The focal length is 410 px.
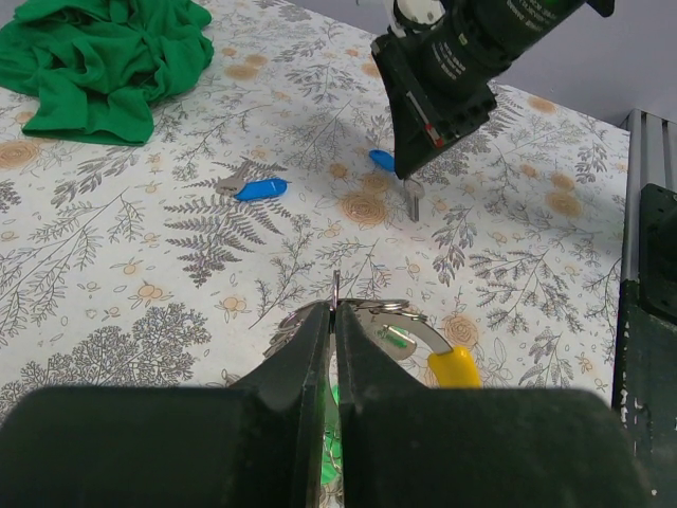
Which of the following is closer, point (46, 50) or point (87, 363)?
point (87, 363)

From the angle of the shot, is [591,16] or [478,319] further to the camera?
[591,16]

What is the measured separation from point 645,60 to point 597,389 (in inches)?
20.48

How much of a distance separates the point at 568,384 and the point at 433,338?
7.55 inches

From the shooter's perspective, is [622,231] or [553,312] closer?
[553,312]

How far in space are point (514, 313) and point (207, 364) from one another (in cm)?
23.4

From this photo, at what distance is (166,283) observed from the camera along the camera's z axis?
29.6cm

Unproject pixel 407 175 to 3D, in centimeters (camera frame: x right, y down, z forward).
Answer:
(6.2, -7.9, 38.5)

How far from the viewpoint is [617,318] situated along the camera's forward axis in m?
0.341

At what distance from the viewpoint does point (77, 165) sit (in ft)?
1.178

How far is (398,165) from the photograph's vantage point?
1.266ft

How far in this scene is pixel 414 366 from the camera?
0.931 ft

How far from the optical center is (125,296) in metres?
0.284

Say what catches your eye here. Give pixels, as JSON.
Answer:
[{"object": "keyring", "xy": [370, 306]}]

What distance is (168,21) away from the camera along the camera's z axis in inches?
18.73

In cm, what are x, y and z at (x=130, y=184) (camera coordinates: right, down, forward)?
(-18.2, -6.5, 35.4)

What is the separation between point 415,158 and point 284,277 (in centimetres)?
15.9

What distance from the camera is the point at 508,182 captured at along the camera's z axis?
0.441 metres
